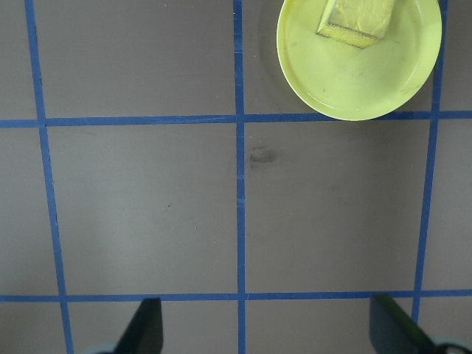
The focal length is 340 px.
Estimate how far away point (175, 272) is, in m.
0.459
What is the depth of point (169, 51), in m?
0.402
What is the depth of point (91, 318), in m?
0.473
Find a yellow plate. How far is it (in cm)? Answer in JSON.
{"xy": [348, 82], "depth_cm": 40.5}
